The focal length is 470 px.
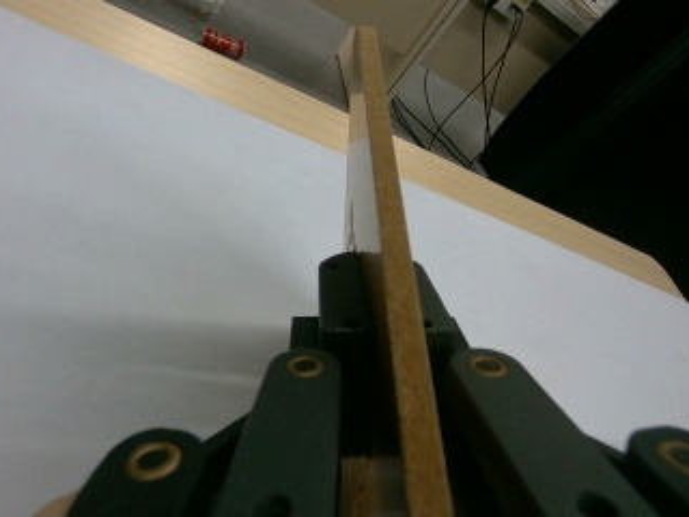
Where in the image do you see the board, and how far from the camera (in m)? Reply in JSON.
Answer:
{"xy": [380, 203], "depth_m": 0.084}

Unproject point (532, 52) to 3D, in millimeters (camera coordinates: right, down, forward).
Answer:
(642, -702, 1609)

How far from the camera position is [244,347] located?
184 millimetres

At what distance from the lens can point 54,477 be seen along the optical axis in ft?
0.41

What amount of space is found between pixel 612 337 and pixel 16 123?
1.354ft

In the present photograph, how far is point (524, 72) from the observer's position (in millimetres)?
1665

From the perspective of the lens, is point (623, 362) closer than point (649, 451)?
No

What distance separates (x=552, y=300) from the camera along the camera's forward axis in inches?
13.89

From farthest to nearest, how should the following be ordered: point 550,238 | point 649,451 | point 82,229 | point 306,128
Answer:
point 550,238 → point 306,128 → point 82,229 → point 649,451

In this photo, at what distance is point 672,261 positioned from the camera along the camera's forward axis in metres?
1.24

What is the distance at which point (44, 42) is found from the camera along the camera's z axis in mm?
218

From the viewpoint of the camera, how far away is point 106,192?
0.19 meters

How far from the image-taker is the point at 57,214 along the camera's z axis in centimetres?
17.1

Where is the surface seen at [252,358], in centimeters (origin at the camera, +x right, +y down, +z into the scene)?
(-3.6, 4.0, 18.4)

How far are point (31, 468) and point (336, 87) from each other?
1.99 meters

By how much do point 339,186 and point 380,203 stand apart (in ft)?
0.67

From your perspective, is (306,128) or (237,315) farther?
(306,128)

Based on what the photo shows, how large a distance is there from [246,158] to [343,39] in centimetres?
229.4
